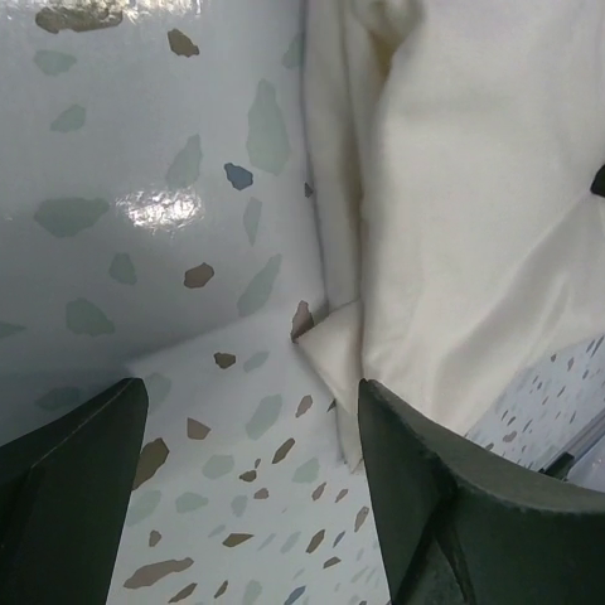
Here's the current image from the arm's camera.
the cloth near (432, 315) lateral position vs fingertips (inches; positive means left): -2.9
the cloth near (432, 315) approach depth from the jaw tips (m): 0.051
